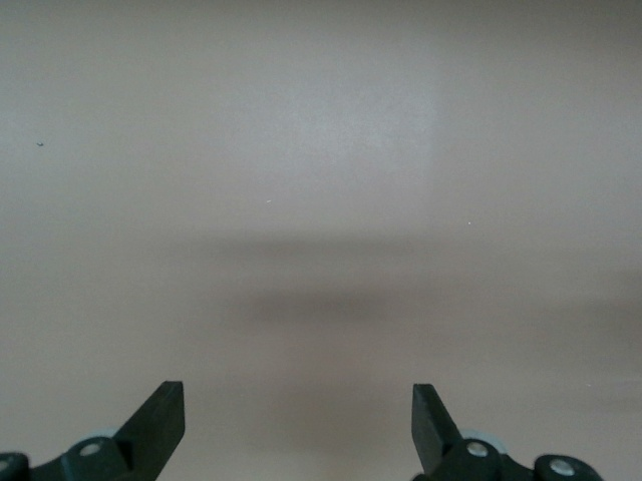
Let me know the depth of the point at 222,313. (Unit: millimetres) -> 562 mm.
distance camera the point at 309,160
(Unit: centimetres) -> 52 cm.
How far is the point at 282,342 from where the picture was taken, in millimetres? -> 568 mm.
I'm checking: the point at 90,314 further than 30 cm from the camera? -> Yes.
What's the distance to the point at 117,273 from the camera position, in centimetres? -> 55 cm.
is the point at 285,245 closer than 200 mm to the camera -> No.
